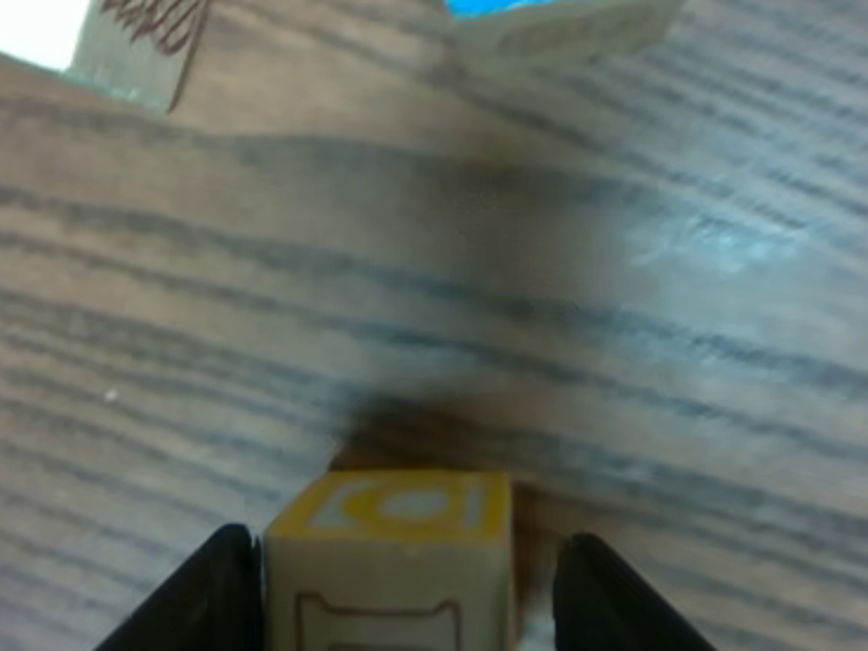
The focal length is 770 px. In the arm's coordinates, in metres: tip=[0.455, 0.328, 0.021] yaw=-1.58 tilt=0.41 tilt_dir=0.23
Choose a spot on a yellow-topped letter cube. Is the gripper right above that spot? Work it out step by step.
Yellow-topped letter cube: pixel (389, 518)
Spot straight below the gripper: (424, 570)
Error right in the picture ≈ -0.004 m
Error up in the picture ≈ 0.007 m
Picture right, in the arm's axes = (cos(yaw), sin(yaw)) = (cos(-1.58), sin(-1.58)) = (-0.009, -1.000)
Picture up, in the arm's axes = (-sin(yaw), cos(yaw)) = (1.000, -0.009)
Move = error right · picture right + error up · picture up = -0.004 · (-0.009, -1.000) + 0.007 · (1.000, -0.009) = (0.007, 0.004) m
New position = tip + move = (0.455, 0.328) + (0.007, 0.004) = (0.462, 0.332) m
Length of the move = √(0.007² + 0.004²) = 0.008 m
Lined up (within 0.02 m)? 0.008 < 0.02, so yes
